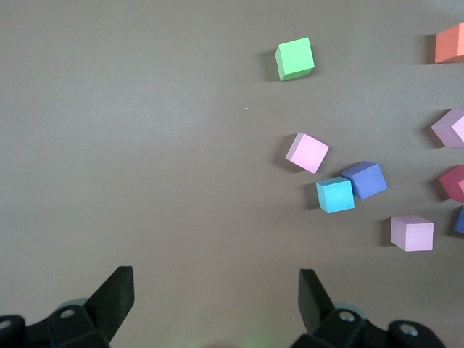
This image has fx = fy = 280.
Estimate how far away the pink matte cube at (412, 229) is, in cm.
64.0
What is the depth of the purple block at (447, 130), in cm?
60.2
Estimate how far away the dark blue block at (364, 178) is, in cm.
60.0
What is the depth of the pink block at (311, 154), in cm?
56.8
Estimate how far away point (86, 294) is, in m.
0.70
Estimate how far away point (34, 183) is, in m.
0.66
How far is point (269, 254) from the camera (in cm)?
67.8
